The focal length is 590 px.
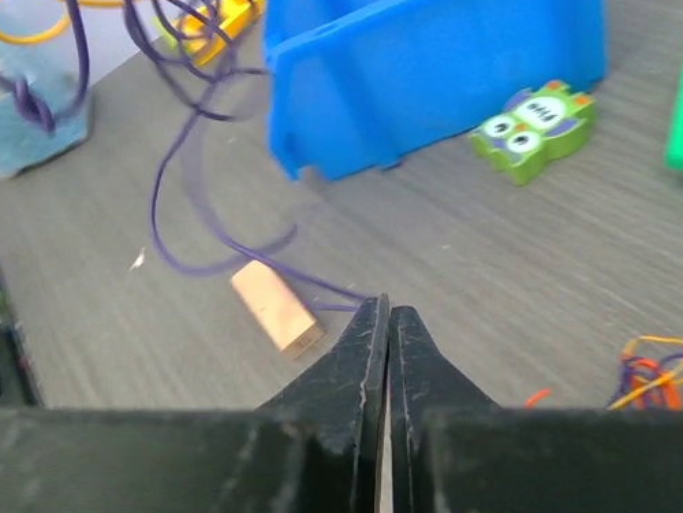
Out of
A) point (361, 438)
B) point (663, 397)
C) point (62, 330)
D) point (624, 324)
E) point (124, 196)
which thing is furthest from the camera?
point (124, 196)

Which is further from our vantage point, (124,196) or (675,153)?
(124,196)

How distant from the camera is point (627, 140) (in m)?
0.343

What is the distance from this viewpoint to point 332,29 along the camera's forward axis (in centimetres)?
33.1

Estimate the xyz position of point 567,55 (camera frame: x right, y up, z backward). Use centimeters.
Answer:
(14.4, 12.8, -36.2)

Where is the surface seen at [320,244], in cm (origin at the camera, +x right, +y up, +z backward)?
(-1.3, 0.8, -39.5)

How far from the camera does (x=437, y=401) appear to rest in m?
0.084

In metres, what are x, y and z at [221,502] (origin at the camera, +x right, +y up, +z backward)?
(-0.006, -0.013, -0.032)

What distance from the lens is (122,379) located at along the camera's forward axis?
39.4cm

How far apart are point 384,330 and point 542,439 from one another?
0.289 ft

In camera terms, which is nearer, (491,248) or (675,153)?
(675,153)

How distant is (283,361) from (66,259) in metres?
0.249

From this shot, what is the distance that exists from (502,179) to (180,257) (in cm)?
23.7

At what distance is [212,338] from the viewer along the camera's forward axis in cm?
38.4

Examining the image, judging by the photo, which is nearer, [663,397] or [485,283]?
[663,397]

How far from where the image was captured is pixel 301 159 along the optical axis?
403 millimetres

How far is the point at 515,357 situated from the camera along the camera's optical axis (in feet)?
0.957

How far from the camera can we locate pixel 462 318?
0.318 meters

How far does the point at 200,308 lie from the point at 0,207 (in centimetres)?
31.4

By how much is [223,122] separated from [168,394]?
0.860ft

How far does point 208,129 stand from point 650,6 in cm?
37.4

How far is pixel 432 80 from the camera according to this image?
366 mm

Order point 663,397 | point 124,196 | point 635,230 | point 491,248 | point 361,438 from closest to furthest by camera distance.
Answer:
point 361,438
point 663,397
point 635,230
point 491,248
point 124,196
